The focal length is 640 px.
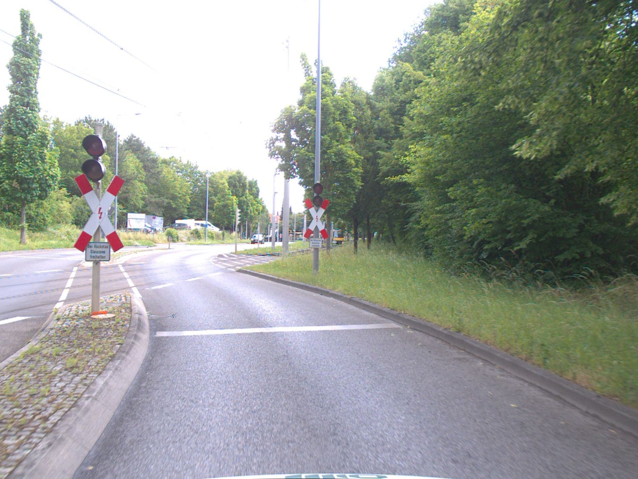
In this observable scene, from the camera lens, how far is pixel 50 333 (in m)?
9.00

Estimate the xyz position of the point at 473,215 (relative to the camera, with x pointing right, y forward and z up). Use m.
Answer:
(4.29, 17.97, 0.63)

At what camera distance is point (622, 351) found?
24.6 feet

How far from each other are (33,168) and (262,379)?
113 feet

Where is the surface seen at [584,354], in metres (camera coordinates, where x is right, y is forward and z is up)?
(2.92, 7.19, -1.21)

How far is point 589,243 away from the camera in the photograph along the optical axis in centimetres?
1505

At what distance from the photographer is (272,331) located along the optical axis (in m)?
10.0

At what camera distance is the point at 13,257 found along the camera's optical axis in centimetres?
3048

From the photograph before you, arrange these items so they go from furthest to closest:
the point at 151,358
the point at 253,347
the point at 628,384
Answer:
the point at 253,347
the point at 151,358
the point at 628,384

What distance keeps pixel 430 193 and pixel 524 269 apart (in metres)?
7.84

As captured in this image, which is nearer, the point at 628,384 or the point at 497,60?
the point at 628,384

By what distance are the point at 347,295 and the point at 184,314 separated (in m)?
4.05

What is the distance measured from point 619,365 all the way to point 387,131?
3136 centimetres

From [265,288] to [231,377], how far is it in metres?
11.3

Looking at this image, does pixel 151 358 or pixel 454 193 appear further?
pixel 454 193

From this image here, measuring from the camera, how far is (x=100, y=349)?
7630 mm

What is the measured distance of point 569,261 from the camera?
55.3 ft

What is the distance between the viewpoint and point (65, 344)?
803cm

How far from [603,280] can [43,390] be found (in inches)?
529

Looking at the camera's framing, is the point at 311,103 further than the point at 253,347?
Yes

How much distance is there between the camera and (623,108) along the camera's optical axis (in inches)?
390

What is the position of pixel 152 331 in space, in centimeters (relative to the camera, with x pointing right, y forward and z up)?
(-266, 1027, -140)

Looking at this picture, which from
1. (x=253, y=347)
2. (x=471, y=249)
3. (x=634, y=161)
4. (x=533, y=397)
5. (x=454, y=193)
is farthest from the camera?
(x=471, y=249)
